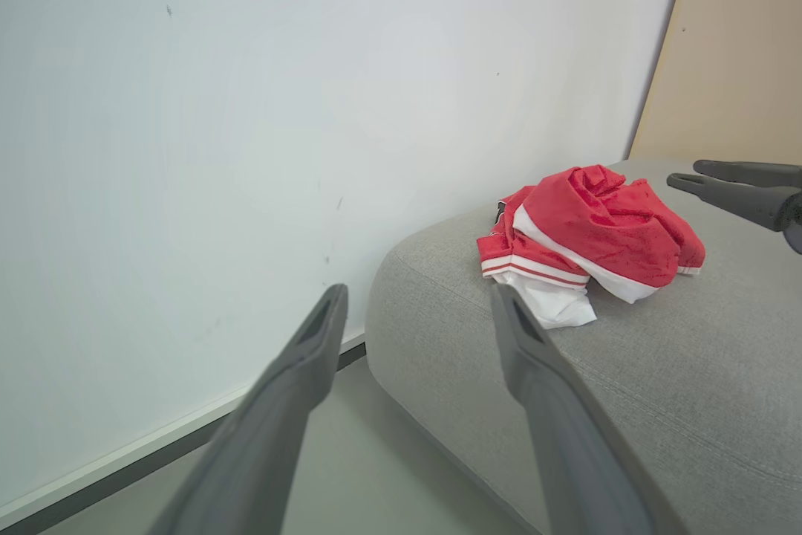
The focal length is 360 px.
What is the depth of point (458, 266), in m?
0.458
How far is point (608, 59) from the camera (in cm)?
98.1
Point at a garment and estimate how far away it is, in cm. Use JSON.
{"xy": [583, 227], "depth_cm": 34.2}
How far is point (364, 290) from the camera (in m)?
0.692
